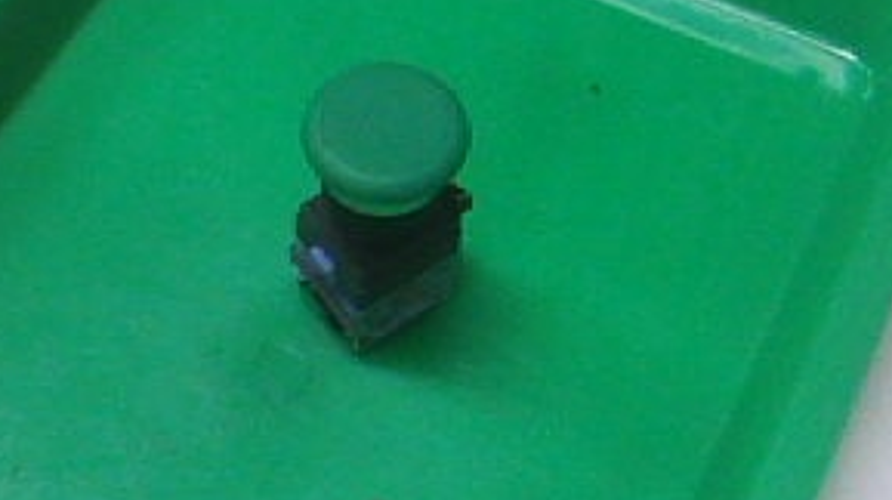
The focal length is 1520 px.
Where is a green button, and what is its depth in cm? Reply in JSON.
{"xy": [381, 125], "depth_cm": 33.9}
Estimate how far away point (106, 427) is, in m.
0.382
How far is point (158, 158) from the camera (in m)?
0.422
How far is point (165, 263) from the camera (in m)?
0.406
